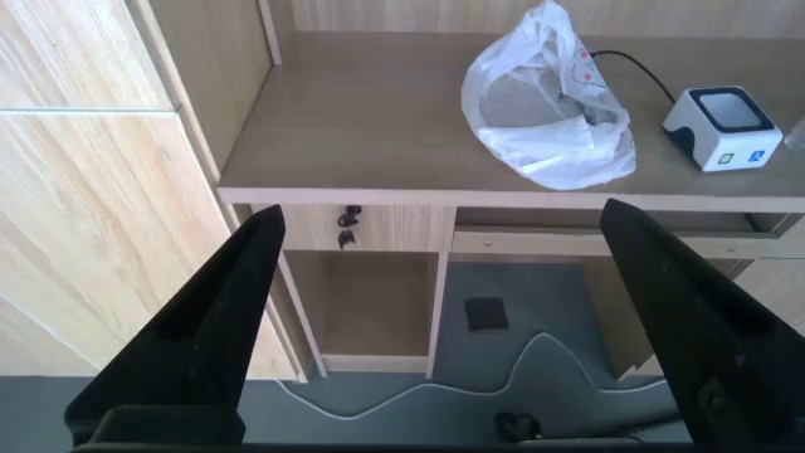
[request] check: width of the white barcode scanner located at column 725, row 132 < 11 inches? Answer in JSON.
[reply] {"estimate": true}
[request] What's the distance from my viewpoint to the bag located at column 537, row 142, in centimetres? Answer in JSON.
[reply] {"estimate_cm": 49.1}
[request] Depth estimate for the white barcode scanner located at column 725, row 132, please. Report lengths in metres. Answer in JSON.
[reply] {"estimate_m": 0.534}
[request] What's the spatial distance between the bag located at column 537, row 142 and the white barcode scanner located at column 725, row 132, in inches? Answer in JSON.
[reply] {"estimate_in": 10.3}
